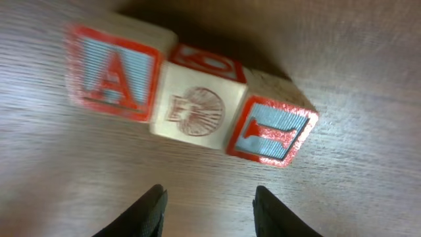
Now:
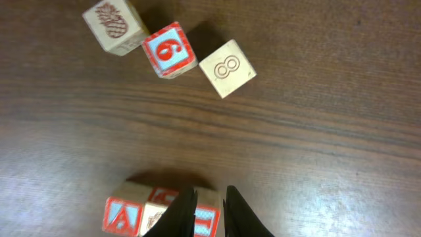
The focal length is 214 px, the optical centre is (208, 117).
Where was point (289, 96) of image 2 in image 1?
out of view
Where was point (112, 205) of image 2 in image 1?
[87, 45]
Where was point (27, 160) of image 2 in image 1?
out of view
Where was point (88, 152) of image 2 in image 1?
out of view
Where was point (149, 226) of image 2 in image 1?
[179, 99]
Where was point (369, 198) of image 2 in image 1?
out of view
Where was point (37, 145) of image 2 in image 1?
out of view
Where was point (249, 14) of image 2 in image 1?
out of view
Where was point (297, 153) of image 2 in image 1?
out of view
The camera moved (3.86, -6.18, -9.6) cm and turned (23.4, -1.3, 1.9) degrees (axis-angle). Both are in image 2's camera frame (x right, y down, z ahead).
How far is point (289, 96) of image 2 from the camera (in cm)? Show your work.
Match in image 1: out of view, so can't triangulate
Depth: about 18.3 cm
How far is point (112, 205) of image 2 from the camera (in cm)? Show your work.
Match in image 1: (87, 45)
Lens distortion: small
Corrected for the turn = (87, 45) rotated by (-23.4, 1.3, -1.9) degrees = (98, 139)
Shift in y = 139 - 205 = -66 px
Pixels from centre = 139 - 117 = 22 px
Depth = (focal length * move down - pixels from centre * move ahead) / shift = (214 * (-6.18) - 22 * (-9.6)) / (-66) = (-1322.52 - (-211.2)) / (-66) = -1111.32 / (-66) = 16.8 cm
